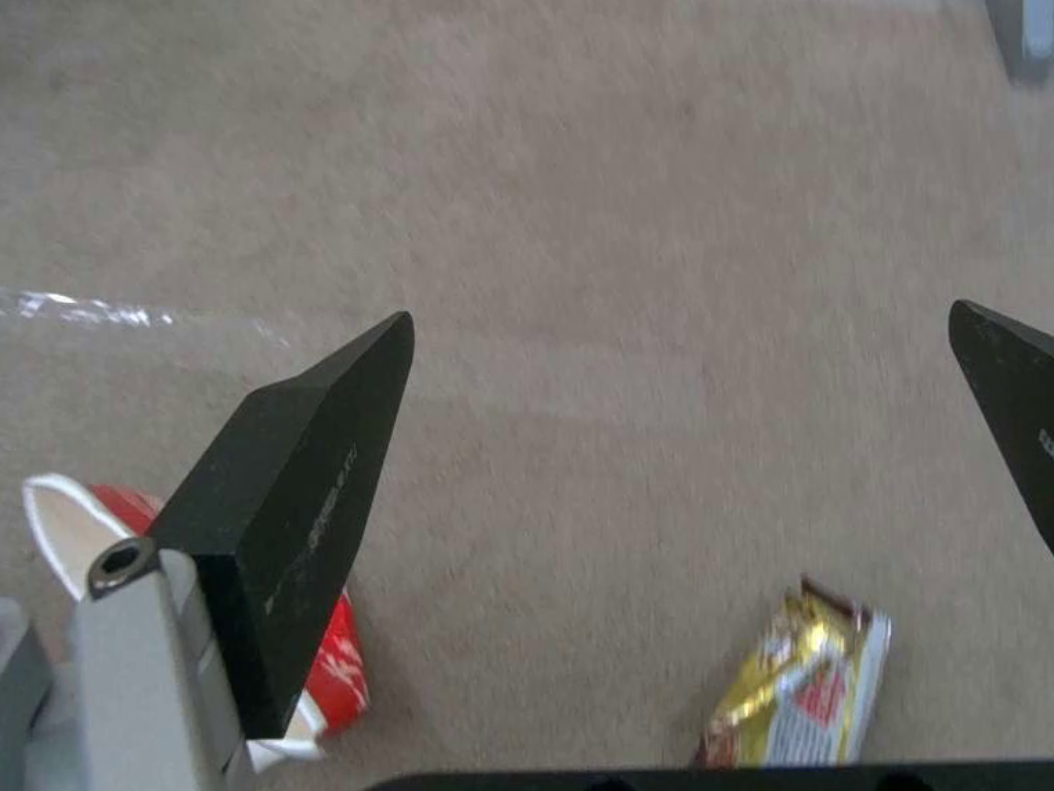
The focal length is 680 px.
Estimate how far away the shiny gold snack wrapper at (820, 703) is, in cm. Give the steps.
Physical size ≈ 6.3 cm
Edge pixels: (740, 666), (868, 725)
Apparent size = √((868 - 740)² + (725 - 666)²) = 141 px
Distance from the camera = focal length × physical size / apparent size = 680 × 6.3 / 141 = 30.4 cm
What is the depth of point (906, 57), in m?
0.649
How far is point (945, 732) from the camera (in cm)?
32.5
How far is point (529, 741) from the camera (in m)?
0.325
